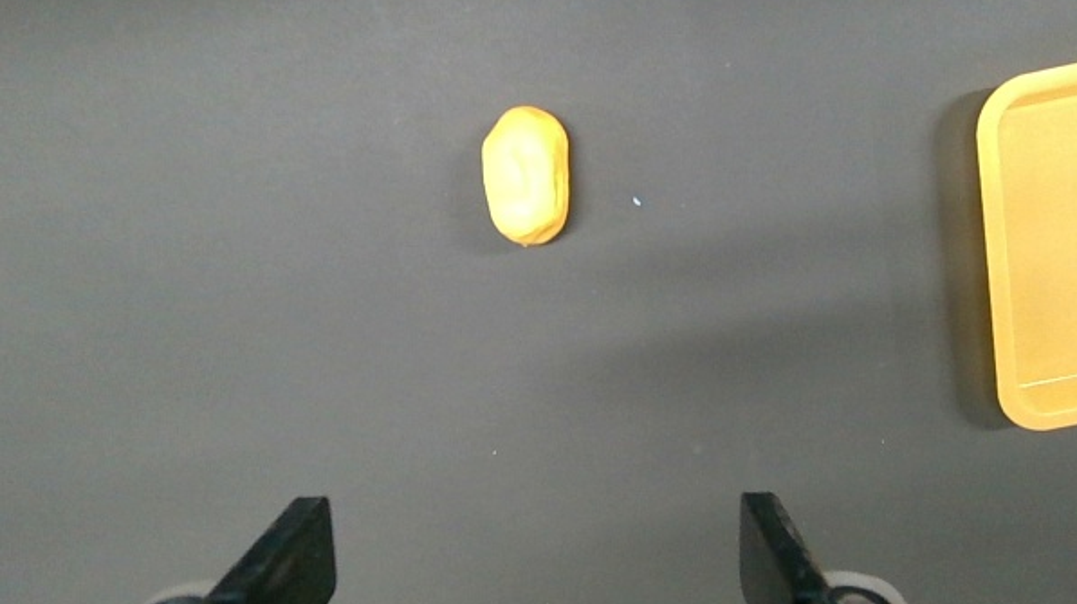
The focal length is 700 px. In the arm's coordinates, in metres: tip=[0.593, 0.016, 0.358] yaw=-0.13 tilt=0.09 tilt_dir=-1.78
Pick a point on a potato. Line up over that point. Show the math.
Potato: pixel (529, 175)
Going straight down, the gripper lands at: (572, 271)
Offset right in the picture ≈ -0.025 m
Offset up in the picture ≈ 0.074 m
Picture right, in the arm's axes = (cos(yaw), sin(yaw)) = (cos(-0.13), sin(-0.13)) = (0.992, -0.130)
Picture up, in the arm's axes = (-sin(yaw), cos(yaw)) = (0.130, 0.992)
Move = offset right × picture right + offset up × picture up = -0.025 × (0.992, -0.130) + 0.074 × (0.130, 0.992) = (-0.015, 0.077) m
Goal = tip + move = (0.593, 0.016) + (-0.015, 0.077) = (0.578, 0.093) m
Length of the move = √((-0.015)² + 0.077²) = 0.078 m
Lined up already (within 0.02 m)? 0.078 ≥ 0.02, so no
